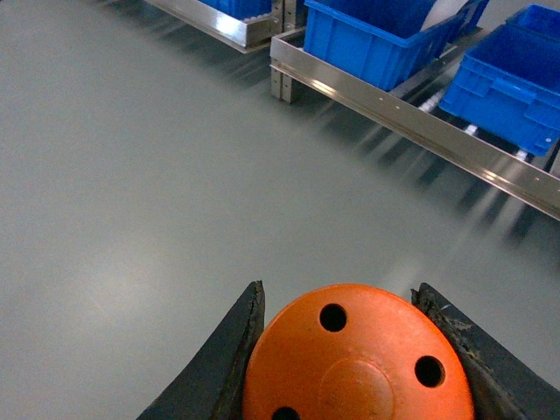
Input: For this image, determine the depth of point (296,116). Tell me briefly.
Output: Somewhere near 1538 mm.
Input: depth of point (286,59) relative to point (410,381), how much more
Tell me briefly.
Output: Close to 1147 mm.
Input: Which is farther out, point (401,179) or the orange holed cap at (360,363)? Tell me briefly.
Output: Point (401,179) is the farther one.
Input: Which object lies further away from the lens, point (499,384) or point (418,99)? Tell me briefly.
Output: Point (418,99) sits farther back.
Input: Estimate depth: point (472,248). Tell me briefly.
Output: Depth: 1186 mm.
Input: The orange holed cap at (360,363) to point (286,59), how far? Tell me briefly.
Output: ~1285 mm
